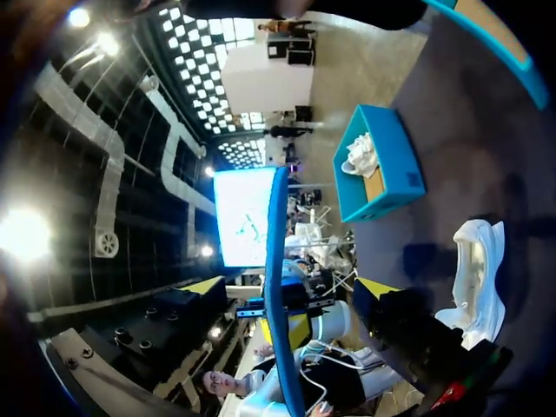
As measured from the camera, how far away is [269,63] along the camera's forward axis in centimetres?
407.1

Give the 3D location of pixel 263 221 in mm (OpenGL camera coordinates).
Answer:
(-266, -83, -1822)

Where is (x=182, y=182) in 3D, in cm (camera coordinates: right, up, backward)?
(-407.4, 119.2, -596.4)

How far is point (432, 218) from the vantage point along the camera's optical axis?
37.8cm

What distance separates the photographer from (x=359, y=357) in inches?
33.29

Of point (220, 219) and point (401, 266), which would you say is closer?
point (401, 266)

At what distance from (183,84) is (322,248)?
7203 millimetres

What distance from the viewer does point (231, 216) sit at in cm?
178.2

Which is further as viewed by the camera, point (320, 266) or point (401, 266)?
point (320, 266)

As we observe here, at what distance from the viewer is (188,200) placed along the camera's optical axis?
20.481 feet

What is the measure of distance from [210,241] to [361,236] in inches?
289.96

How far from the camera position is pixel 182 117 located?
18.797ft

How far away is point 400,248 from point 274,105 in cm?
638.3

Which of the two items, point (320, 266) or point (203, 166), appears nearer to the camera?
point (320, 266)

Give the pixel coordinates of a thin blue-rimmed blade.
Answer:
(276,261)

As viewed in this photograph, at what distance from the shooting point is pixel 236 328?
642.3 centimetres

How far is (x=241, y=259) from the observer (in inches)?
73.98

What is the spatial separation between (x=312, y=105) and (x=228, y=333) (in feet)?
30.040
